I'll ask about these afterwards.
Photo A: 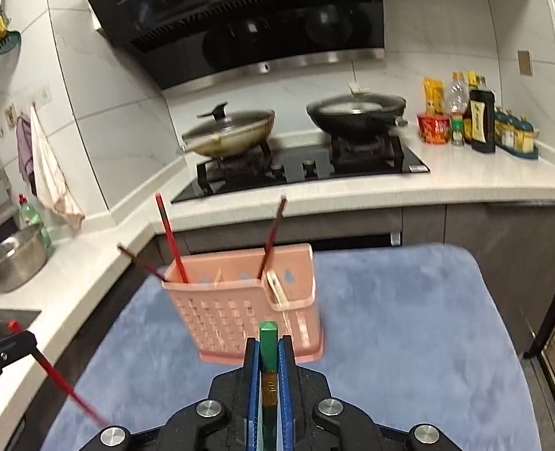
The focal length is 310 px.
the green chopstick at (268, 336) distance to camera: 11 cm
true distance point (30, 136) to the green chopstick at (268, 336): 103 cm
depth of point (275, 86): 116 cm
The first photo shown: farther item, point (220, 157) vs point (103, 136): point (220, 157)
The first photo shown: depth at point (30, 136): 72 cm
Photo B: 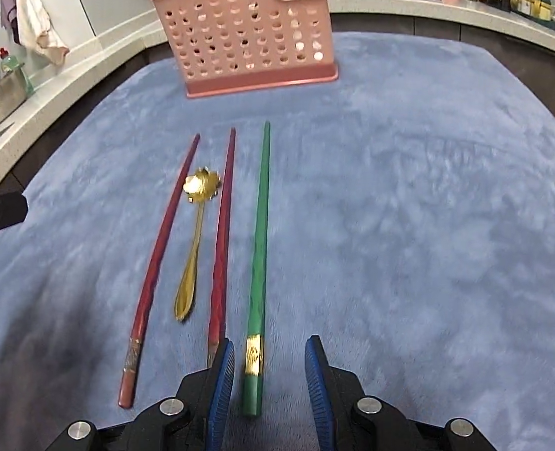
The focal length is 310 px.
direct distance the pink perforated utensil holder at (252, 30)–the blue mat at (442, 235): 27 cm
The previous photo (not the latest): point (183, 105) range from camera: 123 cm
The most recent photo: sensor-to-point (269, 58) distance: 31 cm
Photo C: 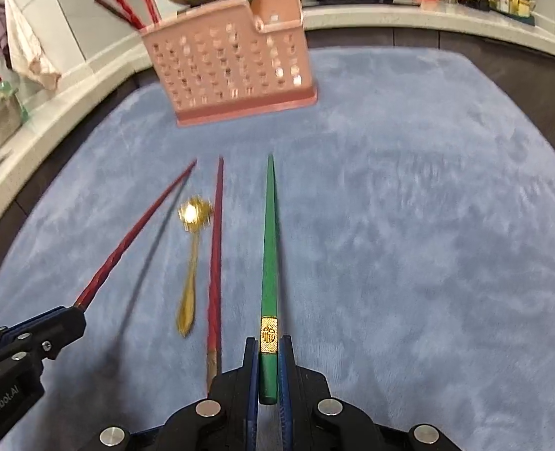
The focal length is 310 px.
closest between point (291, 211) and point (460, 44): point (291, 211)
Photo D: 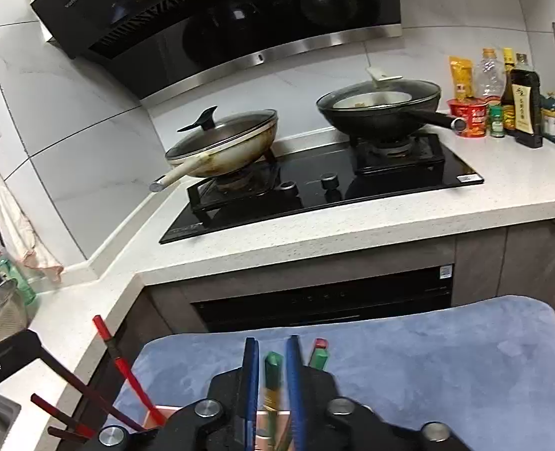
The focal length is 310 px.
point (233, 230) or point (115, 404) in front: point (115, 404)
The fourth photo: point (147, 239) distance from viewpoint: 78 cm
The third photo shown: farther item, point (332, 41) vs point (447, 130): point (332, 41)
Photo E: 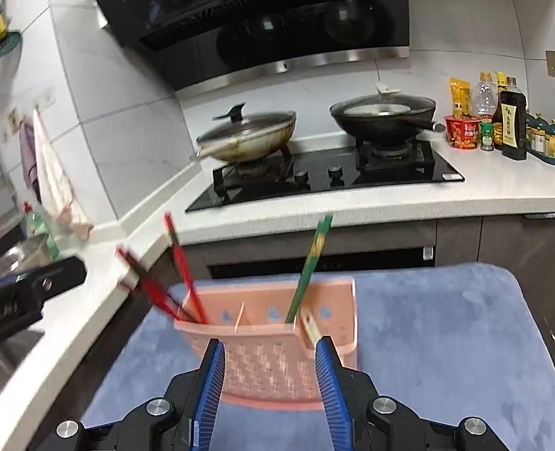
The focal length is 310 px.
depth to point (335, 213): 66 cm
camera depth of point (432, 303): 42 cm
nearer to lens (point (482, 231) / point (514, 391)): point (514, 391)
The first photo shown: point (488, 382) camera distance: 28 cm
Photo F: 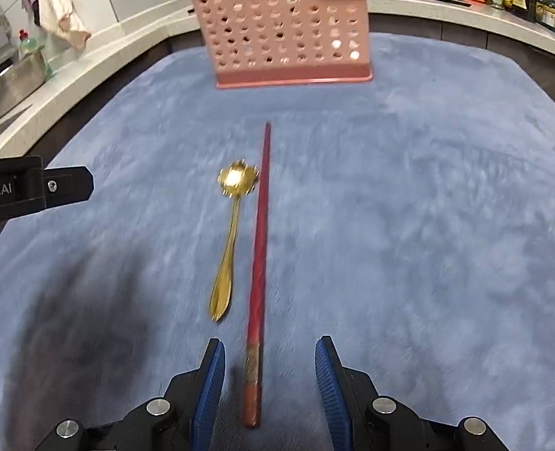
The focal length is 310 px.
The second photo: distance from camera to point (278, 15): 27 cm
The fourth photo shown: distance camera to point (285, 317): 67 cm
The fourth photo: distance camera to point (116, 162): 83 cm
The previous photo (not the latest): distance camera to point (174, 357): 44 cm
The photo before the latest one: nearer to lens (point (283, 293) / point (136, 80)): point (283, 293)
